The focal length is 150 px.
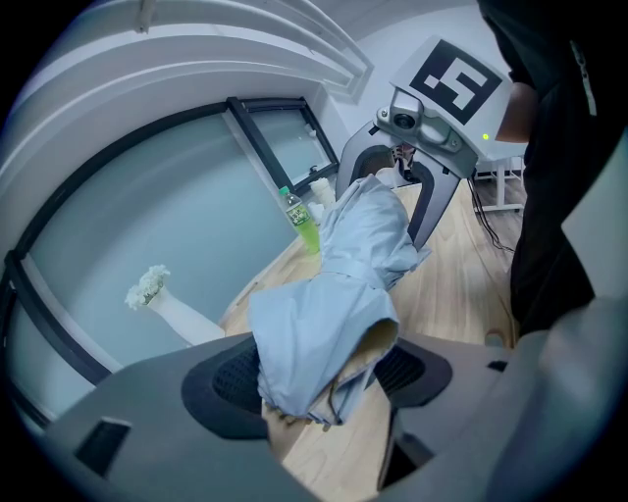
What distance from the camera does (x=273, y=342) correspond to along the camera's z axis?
7.8 centimetres

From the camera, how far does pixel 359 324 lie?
0.082 metres

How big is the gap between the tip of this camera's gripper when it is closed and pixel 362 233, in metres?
0.077

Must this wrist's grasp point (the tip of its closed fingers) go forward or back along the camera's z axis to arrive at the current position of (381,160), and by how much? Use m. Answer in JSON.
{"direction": "forward", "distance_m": 0.038}

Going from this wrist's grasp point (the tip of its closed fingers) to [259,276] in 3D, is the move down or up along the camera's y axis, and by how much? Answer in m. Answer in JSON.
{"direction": "down", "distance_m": 0.049}

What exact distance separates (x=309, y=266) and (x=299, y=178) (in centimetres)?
105.0

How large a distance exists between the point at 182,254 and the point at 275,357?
35.34 inches

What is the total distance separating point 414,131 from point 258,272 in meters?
1.033

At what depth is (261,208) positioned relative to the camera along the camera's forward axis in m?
1.004

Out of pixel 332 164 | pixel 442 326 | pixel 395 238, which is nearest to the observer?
pixel 395 238

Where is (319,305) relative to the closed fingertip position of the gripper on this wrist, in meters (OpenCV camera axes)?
(-0.005, -0.018, -0.013)

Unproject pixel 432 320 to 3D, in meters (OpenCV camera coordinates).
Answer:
(0.178, 0.103, 0.179)

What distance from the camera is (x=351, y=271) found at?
0.376 feet

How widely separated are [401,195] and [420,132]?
0.530m

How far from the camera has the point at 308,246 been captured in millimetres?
523

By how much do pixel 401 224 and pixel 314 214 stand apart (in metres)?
0.605

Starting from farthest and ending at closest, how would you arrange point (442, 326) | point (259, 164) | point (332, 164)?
1. point (332, 164)
2. point (259, 164)
3. point (442, 326)

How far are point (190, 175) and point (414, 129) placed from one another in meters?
1.049

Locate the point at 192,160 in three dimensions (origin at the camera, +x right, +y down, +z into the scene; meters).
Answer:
(-0.736, -0.559, 0.650)

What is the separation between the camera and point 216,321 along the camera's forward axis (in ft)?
2.453

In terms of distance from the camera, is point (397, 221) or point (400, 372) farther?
point (397, 221)

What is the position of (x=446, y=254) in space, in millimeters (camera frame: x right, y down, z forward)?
(270, 3, 243)

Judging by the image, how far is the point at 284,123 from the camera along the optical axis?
1110 mm

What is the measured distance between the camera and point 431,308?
19.3 centimetres

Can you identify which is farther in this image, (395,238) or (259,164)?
(259,164)

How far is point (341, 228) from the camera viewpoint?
13.1 cm
